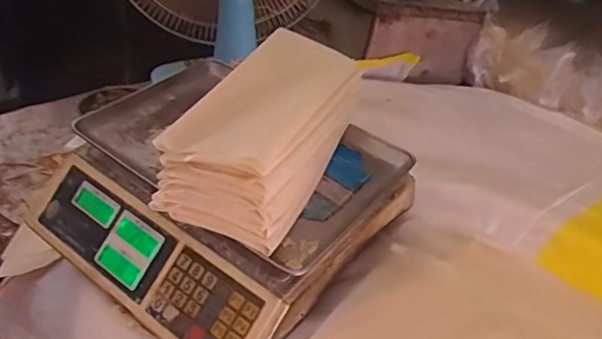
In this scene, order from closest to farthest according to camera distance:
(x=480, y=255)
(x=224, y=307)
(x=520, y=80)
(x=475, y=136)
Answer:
(x=224, y=307) < (x=480, y=255) < (x=475, y=136) < (x=520, y=80)

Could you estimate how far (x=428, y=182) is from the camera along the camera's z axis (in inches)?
28.23

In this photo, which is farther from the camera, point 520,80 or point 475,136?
point 520,80

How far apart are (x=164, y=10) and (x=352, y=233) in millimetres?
566

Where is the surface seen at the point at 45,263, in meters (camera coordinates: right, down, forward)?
(-0.311, 0.115, 0.662)

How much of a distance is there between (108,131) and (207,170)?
197 mm

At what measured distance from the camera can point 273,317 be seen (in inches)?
19.40

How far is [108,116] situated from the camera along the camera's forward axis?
64.7 cm

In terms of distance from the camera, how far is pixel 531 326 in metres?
0.540

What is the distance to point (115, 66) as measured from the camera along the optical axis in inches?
58.53

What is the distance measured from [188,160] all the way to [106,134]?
182mm

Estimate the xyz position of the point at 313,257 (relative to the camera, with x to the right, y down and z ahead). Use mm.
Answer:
(11, 83, 517)

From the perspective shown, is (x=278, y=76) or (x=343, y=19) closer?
(x=278, y=76)

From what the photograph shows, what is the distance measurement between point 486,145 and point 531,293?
0.896 feet

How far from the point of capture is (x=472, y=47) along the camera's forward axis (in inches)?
42.14

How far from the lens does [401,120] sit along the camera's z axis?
84.8 cm

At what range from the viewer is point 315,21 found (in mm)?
1065

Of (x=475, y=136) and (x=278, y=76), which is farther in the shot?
(x=475, y=136)

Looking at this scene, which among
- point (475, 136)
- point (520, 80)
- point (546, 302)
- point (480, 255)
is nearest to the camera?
point (546, 302)

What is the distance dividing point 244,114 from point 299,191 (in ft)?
0.314

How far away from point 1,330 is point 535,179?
69.5cm

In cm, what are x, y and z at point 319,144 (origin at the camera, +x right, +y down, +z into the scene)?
(1.9, -2.5, 55.9)

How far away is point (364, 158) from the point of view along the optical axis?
62.9 centimetres
